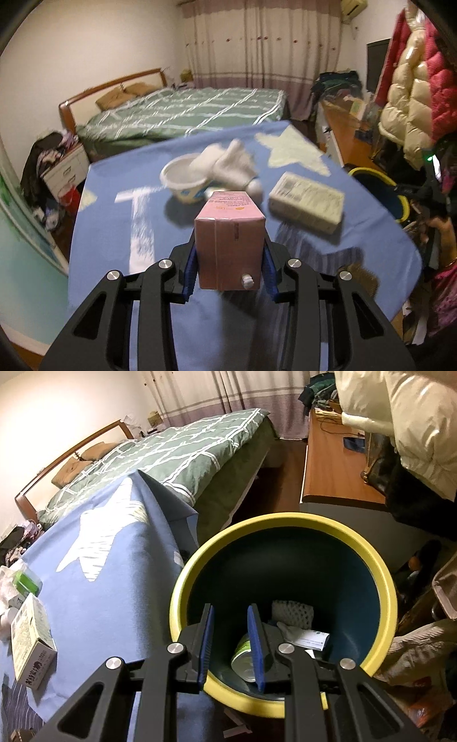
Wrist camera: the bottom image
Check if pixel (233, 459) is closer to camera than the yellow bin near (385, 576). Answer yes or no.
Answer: no
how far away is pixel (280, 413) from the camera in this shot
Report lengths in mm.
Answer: Around 2100 millimetres.
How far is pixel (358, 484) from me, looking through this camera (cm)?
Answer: Roughly 46.6 centimetres from the viewpoint.
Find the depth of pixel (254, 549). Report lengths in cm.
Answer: The depth is 27.6 centimetres.
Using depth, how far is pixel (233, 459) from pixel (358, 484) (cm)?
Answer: About 78.3 centimetres, straight-line.
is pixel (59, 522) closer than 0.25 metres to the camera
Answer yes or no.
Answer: no
